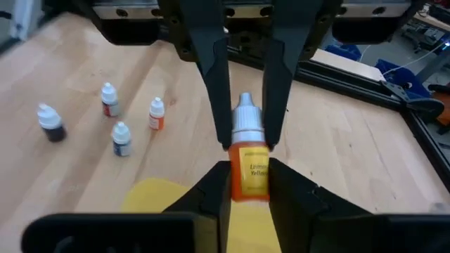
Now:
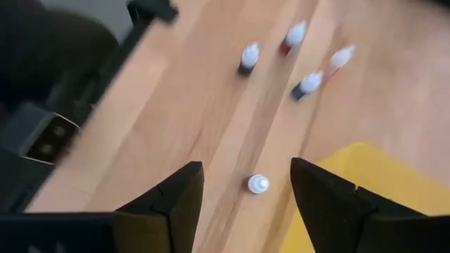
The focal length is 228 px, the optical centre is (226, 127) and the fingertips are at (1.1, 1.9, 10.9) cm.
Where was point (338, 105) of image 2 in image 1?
[168, 152]
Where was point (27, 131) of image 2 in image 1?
out of view
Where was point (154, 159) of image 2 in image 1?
out of view
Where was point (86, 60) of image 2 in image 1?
out of view
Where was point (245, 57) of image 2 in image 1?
[41, 119]
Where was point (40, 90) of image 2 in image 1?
out of view
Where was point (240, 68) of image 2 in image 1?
[47, 131]
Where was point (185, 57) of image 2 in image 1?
out of view
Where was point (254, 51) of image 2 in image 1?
[50, 110]
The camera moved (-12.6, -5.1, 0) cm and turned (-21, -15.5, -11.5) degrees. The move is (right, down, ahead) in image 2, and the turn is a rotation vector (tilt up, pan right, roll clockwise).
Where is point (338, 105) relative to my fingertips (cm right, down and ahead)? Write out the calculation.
Match in image 1: (168, 152)
Lens distortion: small
Without the rotation = (168, 152) rotated by (21, 15.5, 11.5) degrees = (235, 62)
Shift in x = 235 − 338 = -103 px
Pixels from centre = 235 − 226 = 9 px
Depth = (focal length × move right − pixels from centre × move ahead) / shift = (228 × (-12.6) − 9 × 0) / (-103) = (-2872.8 − 0) / (-103) = -2872.8 / (-103) = 27.9 cm
Right of the camera ≈ 13.9 cm
Down from the camera ≈ -2.7 cm
Offset = (right, down, depth) − fingertips = (13.9, -2.7, 27.9) − (1.1, 1.9, 10.9) = (12.8, -4.6, 17.0) cm
Between the fingers? no
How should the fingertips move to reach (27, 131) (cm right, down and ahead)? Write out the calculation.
Match in image 1: out of view, so can't triangulate
Depth ≈ 17.2 cm
Right of the camera ≈ -15.3 cm
Down from the camera ≈ 0.3 cm
Offset = (right, down, depth) − fingertips = (-15.3, 0.3, 17.2) − (1.1, 1.9, 10.9) = (-16.4, -1.6, 6.3) cm
Between the fingers? no
